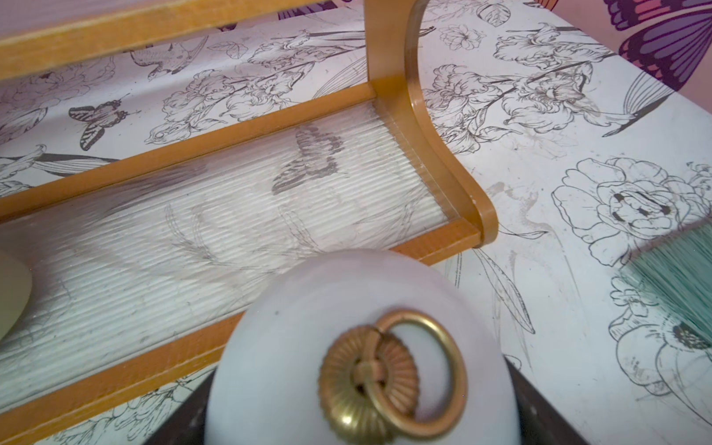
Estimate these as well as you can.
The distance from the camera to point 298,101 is 32.8 cm.
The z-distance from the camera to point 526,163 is 24.8 cm.
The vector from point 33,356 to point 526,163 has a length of 37.8 cm.
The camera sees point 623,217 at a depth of 21.2 cm.
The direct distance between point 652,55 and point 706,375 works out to 35.1 cm.
